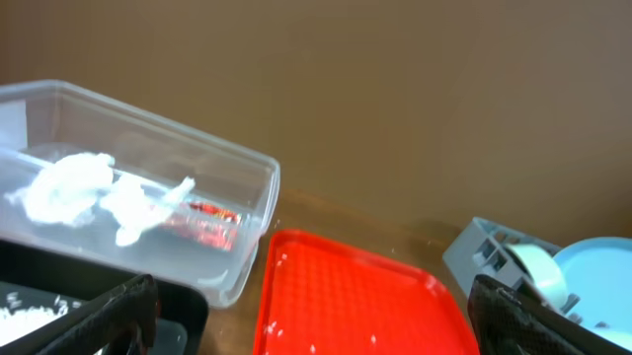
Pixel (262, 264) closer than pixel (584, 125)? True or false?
true

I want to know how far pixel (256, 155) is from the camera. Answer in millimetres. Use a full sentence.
The distance between the camera and pixel (256, 155) comes out to 457 millimetres.

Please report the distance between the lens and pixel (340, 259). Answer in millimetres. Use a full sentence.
From where the picture was taken, pixel (340, 259) is about 492 millimetres away.

